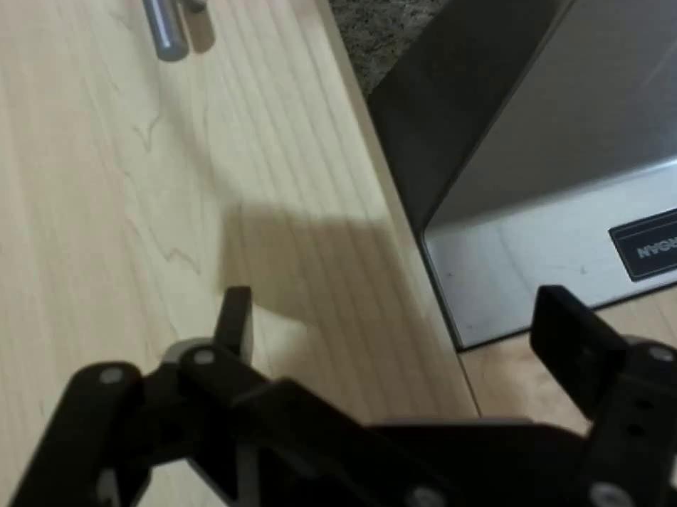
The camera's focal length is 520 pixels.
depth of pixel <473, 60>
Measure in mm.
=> 228 millimetres
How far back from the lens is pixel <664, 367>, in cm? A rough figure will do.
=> 12 centimetres
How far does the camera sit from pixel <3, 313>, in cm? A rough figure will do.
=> 27 centimetres
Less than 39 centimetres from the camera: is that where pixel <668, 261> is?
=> yes
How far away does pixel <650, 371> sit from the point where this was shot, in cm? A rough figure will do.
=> 12 centimetres
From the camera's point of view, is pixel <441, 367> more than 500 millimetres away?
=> no
